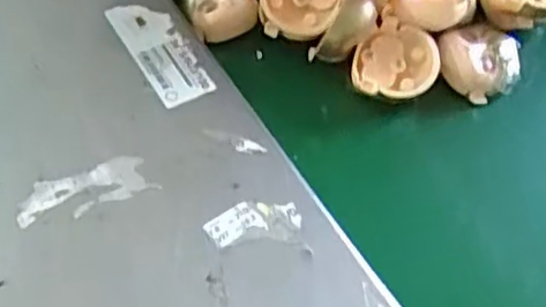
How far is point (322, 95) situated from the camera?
0.438m

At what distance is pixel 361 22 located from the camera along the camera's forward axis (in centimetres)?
42.6

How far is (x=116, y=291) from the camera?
13.01 inches

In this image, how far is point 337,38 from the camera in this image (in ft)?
1.378

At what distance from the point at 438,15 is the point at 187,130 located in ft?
0.548

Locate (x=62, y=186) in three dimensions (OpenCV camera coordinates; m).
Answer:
(-0.105, 0.017, 0.348)

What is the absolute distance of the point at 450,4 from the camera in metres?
0.432

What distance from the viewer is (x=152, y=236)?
1.126 ft

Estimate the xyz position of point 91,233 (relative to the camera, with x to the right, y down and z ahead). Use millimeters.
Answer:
(-88, 39, 341)

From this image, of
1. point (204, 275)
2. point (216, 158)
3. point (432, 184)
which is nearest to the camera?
point (204, 275)

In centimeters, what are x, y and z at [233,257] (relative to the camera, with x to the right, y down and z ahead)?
(-1.9, 5.0, 34.5)

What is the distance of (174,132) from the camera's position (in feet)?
1.230

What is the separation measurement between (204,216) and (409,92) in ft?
0.484

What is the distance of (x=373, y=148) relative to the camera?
0.431m

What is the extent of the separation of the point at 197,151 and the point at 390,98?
0.123 metres

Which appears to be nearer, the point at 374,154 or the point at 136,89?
the point at 136,89

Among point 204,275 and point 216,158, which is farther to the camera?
point 216,158

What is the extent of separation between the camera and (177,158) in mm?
365

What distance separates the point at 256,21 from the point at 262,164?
113 millimetres

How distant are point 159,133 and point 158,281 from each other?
82 millimetres

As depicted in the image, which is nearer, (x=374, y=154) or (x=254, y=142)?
(x=254, y=142)

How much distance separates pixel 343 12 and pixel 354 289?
0.167 metres

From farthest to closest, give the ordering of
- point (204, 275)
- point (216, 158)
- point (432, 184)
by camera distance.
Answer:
point (432, 184)
point (216, 158)
point (204, 275)
